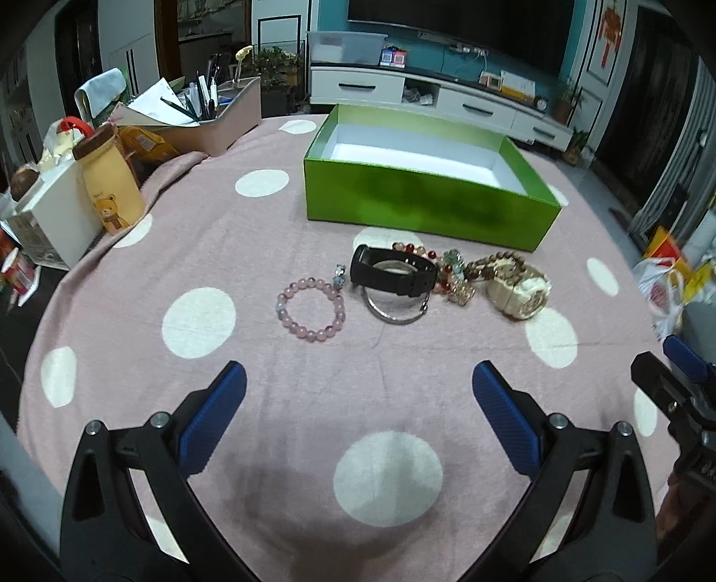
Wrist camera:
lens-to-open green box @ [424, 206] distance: 26.0 cm
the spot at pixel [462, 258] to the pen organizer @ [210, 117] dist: 44.0 cm
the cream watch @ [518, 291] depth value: 21.0 cm
